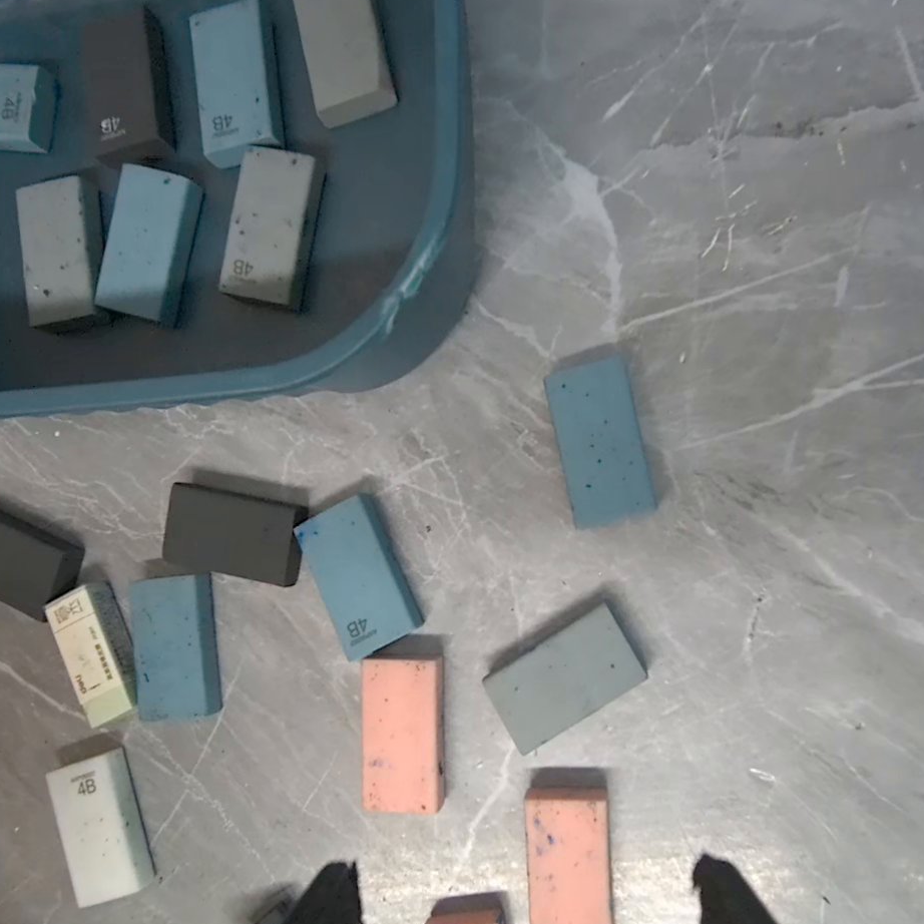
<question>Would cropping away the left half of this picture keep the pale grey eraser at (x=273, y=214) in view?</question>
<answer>No</answer>
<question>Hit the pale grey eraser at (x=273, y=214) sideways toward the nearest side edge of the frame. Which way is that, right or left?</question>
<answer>Left</answer>
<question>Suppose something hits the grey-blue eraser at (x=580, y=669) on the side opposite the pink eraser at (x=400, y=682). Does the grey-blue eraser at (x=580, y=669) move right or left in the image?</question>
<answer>Left</answer>
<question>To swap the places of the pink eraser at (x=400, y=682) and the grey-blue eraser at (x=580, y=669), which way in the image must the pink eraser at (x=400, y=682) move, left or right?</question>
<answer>Right</answer>
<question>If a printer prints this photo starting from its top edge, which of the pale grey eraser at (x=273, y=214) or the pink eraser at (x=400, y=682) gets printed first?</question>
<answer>The pale grey eraser</answer>
